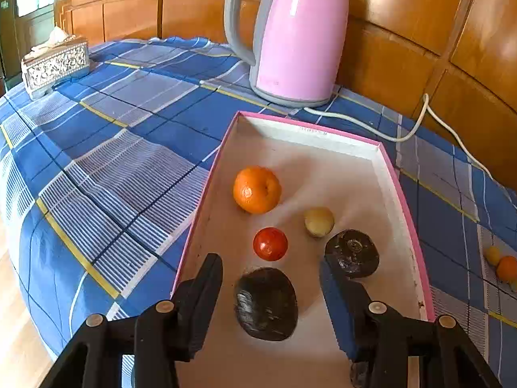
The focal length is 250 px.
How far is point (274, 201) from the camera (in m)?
0.205
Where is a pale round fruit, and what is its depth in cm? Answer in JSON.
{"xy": [319, 218], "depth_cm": 20.1}
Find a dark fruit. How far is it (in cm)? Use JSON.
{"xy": [266, 308], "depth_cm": 13.2}
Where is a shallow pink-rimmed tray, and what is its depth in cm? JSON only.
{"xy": [244, 384], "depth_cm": 12.3}
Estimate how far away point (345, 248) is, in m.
0.181
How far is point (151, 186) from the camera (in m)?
0.221
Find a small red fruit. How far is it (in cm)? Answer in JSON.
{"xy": [270, 241], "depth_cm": 17.7}
